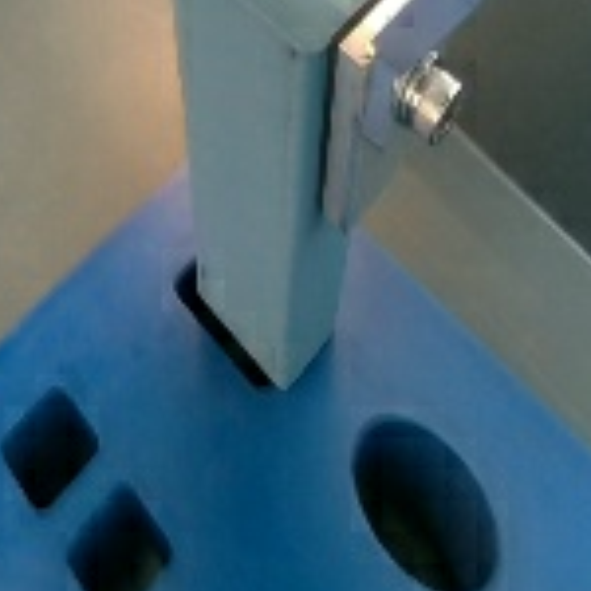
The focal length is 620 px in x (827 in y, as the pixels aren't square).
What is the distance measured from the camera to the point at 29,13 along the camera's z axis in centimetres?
32.2

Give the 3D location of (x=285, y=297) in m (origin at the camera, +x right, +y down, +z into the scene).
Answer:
(-0.003, 0.000, 0.152)

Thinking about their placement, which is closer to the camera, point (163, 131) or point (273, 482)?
point (273, 482)

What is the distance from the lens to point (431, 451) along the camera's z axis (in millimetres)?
193

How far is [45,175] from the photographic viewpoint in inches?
10.93

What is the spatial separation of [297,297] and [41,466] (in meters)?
0.100

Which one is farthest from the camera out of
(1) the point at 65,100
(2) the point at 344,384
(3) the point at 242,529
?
(1) the point at 65,100

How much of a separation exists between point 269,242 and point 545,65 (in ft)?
0.596

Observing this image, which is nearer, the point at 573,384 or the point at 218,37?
the point at 218,37

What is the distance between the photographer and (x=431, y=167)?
29.5 centimetres

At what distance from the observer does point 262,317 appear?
0.167m

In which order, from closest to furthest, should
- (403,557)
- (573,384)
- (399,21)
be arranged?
(399,21) → (403,557) → (573,384)

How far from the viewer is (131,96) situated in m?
0.302

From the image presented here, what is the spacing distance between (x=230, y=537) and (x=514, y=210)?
0.184m

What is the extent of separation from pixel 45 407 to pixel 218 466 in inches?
2.21

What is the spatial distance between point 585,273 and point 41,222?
9.45 inches

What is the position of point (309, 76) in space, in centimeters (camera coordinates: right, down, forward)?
(0.2, -2.9, 10.7)

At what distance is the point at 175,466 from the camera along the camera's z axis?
6.95 inches

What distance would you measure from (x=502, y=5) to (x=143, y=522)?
0.222 meters

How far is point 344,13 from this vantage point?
0.107 metres

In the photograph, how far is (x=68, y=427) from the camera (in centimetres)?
19.4

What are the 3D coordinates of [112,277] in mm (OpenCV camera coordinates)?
(-61, -4, 200)
